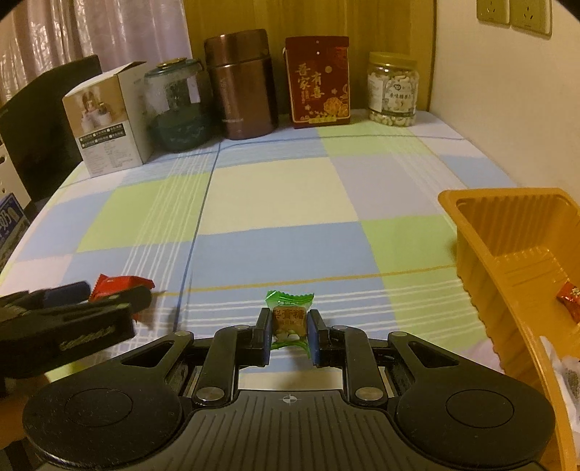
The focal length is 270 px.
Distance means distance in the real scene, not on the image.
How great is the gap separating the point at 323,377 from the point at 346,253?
11.4 centimetres

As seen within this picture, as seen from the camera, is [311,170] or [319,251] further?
[311,170]

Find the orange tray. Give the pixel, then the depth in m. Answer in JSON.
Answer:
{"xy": [508, 236], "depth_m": 0.199}

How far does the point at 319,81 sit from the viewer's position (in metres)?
0.385

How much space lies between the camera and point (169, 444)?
1.54 inches

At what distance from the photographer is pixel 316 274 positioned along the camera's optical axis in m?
0.226

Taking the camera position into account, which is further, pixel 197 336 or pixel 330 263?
pixel 330 263

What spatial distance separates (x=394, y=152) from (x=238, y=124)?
259mm

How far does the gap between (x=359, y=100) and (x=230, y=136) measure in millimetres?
277

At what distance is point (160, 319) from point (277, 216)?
156mm

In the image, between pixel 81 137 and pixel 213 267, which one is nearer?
pixel 213 267

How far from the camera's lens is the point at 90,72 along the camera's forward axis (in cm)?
54.2

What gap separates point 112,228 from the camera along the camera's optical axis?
0.302m

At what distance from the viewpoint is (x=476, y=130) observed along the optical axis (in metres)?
0.374

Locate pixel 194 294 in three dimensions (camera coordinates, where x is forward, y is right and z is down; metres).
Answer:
(0.223, -0.081, 0.037)

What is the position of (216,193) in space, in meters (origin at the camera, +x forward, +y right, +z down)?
(0.329, -0.090, -0.072)

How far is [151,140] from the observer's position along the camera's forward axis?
0.436 metres

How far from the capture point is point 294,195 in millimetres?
308

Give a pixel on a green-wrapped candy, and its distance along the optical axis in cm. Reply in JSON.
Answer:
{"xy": [289, 315], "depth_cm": 13.4}
